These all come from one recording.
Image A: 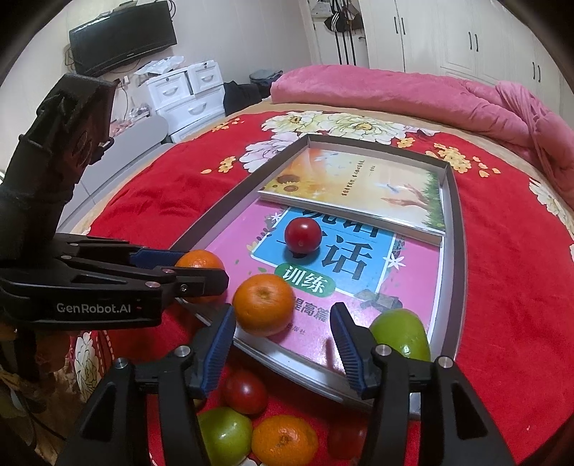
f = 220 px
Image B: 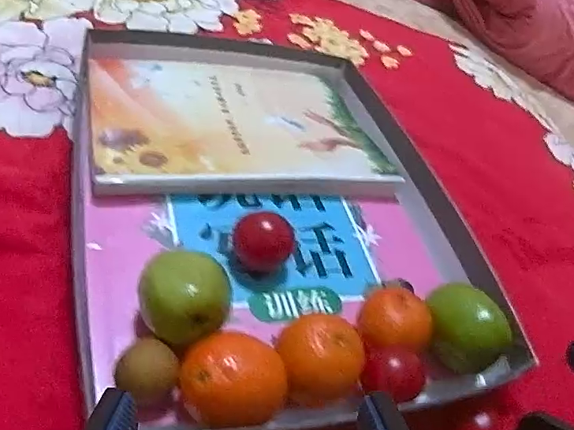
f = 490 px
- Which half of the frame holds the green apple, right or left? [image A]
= right
